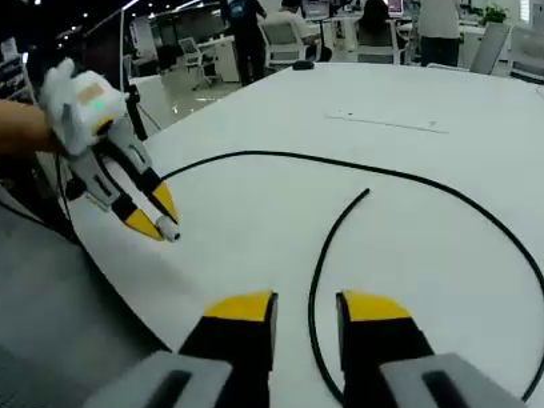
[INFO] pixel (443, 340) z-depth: 20 cm
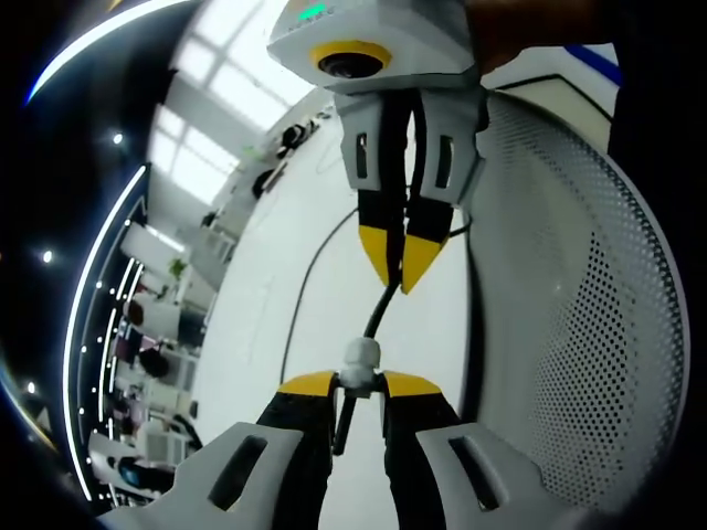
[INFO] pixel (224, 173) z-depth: 302 cm
